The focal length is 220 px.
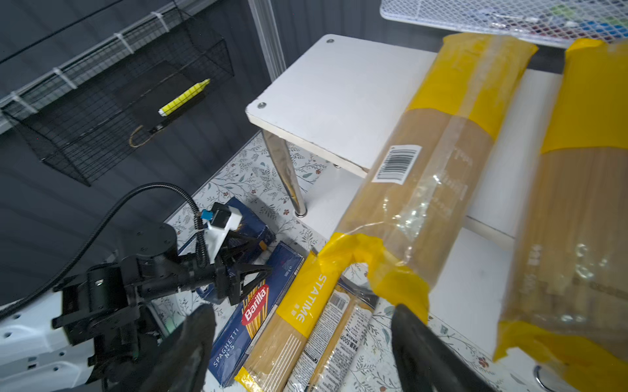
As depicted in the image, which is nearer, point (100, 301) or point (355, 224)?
point (355, 224)

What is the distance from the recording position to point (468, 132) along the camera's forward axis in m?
0.17

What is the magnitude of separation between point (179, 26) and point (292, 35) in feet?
1.01

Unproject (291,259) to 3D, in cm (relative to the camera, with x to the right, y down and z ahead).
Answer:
(-2.5, 14.7, 50.0)

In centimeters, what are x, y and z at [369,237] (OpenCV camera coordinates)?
(4.6, 3.0, 15.1)

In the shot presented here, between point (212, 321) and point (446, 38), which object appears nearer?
point (212, 321)

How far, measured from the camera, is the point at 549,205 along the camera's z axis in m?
0.15

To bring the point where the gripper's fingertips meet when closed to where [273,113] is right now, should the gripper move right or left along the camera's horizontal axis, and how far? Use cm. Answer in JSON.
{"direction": "left", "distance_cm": 3.6}

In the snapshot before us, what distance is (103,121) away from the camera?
1.572 feet

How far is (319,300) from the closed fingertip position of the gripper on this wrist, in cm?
39.9

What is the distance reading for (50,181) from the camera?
1.567ft

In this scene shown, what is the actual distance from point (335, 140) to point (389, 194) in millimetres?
100

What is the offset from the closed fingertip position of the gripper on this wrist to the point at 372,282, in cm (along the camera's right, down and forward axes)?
(5.0, 1.0, 6.0)

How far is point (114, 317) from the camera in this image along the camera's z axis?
30.1 cm

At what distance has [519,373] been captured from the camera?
320 millimetres

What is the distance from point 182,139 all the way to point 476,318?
78.5cm

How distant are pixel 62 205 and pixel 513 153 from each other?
0.81 metres

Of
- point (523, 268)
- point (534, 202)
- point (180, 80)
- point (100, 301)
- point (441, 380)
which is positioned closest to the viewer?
point (441, 380)

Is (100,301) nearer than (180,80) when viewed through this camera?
Yes

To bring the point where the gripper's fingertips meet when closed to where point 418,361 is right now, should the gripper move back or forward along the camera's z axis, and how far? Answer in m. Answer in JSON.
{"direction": "back", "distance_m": 0.018}

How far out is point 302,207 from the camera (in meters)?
0.49

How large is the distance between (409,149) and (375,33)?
453 mm

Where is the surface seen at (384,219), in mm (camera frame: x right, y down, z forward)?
(56, 18, 150)

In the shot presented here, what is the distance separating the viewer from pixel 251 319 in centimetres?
44.7

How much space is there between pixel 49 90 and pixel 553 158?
70.9cm

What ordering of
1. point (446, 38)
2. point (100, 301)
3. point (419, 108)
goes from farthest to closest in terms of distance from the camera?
1. point (100, 301)
2. point (446, 38)
3. point (419, 108)

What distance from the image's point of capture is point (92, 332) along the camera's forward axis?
295 mm
